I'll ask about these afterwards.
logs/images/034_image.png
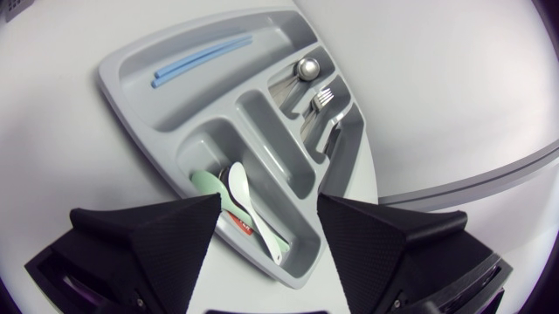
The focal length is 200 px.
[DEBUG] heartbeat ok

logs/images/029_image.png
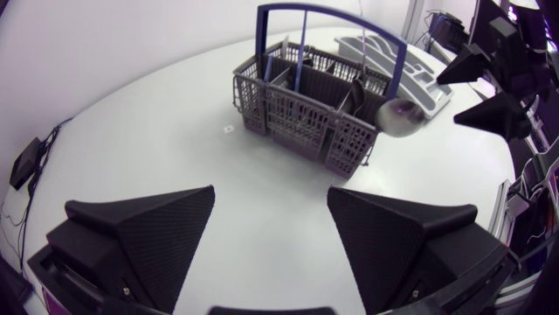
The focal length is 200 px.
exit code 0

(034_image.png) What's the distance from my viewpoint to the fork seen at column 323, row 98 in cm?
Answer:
36.1 cm
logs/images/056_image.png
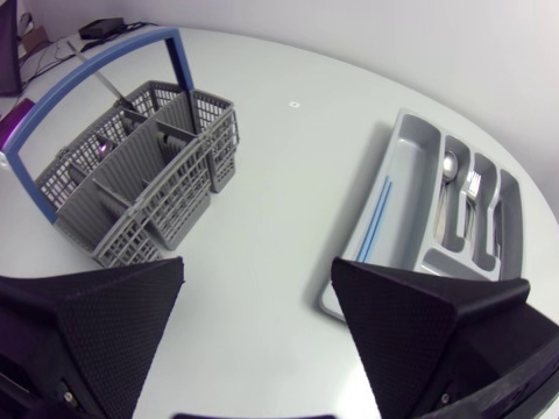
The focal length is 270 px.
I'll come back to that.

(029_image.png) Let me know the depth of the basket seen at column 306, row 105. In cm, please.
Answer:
23.5 cm
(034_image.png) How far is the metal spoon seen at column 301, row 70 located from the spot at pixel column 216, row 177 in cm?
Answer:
24.9 cm
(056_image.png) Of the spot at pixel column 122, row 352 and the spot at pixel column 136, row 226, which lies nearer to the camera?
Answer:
the spot at pixel column 122, row 352
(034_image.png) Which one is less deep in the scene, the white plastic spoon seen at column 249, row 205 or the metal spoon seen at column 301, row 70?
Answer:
the white plastic spoon
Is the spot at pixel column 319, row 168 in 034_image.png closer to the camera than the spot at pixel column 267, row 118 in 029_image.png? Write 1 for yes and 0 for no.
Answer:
1
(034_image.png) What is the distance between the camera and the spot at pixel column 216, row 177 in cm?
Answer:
17.8 cm
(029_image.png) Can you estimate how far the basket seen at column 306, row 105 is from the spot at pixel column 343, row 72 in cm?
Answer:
14.8 cm
